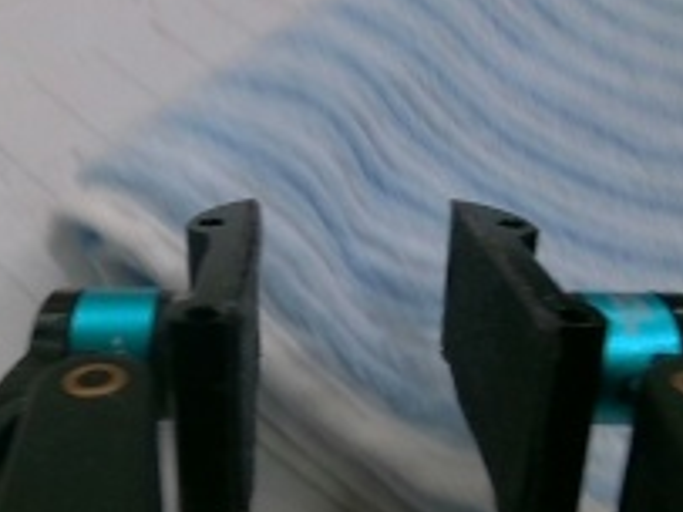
**distance camera the spot at pixel 391,136
A rough figure will do.**
190 millimetres

**The spot at pixel 277,335 and the spot at pixel 469,395: which is further from the camera?**
the spot at pixel 277,335

**What distance separates the spot at pixel 577,112 from the camera? A rough figure will do.**
218 millimetres

**Depth-wise, how much farther is the spot at pixel 99,65 than the spot at pixel 153,382? A rough figure will do.**
112 millimetres

**Give the depth of the spot at pixel 5,294 relative to the camera. A rough figure will do.**
138 millimetres

**Any idea how far the spot at pixel 99,65 is from the spot at pixel 577,112? A rough figure will do.**
136 millimetres

